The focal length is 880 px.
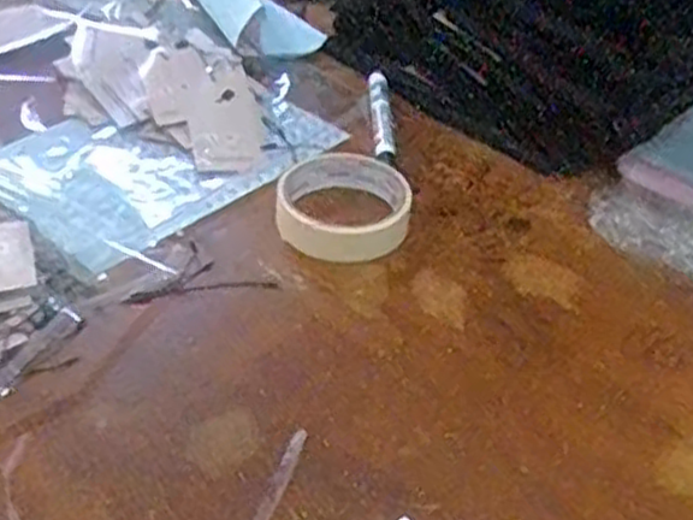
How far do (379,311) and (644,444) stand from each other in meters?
0.166

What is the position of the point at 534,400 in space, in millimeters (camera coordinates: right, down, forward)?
(104, 77, 485)

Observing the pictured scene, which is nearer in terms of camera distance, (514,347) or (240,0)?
(514,347)

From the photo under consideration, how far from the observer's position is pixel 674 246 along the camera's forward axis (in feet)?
1.849

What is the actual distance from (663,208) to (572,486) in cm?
23.1

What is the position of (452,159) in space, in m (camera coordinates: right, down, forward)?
(0.079, -0.074, 0.655)

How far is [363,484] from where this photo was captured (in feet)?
1.435

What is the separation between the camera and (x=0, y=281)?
498mm

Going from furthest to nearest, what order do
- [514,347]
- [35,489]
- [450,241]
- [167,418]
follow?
[450,241] → [514,347] → [167,418] → [35,489]

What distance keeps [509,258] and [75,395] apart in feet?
0.929

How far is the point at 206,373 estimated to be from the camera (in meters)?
0.484

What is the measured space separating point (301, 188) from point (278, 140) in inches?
2.55

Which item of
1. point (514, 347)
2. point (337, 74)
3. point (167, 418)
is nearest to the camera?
point (167, 418)

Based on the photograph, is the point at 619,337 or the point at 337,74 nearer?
the point at 619,337

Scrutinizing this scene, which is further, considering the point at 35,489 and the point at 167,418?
the point at 167,418

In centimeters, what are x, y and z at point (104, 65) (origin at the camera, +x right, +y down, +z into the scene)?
(-18.7, -15.0, 68.2)

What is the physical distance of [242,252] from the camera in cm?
56.1

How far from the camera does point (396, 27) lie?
0.695m

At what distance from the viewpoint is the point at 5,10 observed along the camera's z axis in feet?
2.469

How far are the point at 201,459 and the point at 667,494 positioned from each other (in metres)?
0.235

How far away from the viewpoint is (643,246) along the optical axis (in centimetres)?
57.2

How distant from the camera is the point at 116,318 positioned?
511 mm

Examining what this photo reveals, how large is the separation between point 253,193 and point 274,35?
169mm
